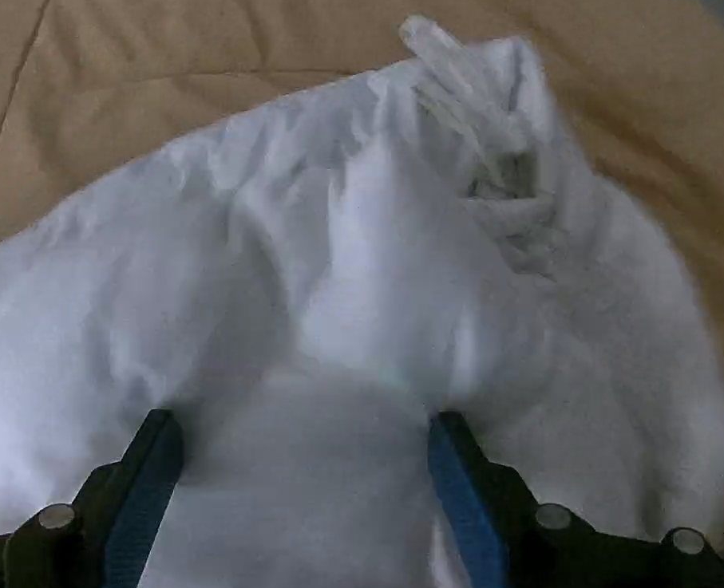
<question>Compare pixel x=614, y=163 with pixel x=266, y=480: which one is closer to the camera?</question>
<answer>Pixel x=266, y=480</answer>
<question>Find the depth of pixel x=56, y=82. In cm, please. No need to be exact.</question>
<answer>27 cm</answer>
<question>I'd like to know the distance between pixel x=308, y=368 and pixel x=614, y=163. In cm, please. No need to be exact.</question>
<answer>25 cm</answer>
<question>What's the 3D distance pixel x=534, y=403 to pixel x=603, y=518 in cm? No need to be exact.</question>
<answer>4 cm</answer>
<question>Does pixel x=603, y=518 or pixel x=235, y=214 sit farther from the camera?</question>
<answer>Pixel x=235, y=214</answer>
